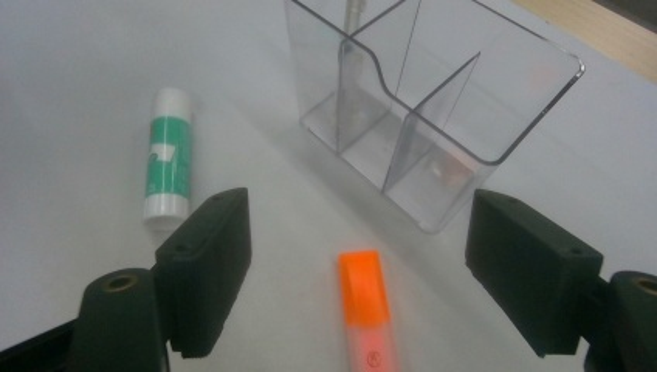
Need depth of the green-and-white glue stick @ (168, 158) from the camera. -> 21 centimeters
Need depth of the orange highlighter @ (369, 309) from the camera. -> 18 centimeters
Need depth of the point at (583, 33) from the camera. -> 33 centimeters
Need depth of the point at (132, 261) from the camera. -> 20 centimeters
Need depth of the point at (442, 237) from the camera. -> 21 centimeters
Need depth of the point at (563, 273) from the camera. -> 7 centimeters
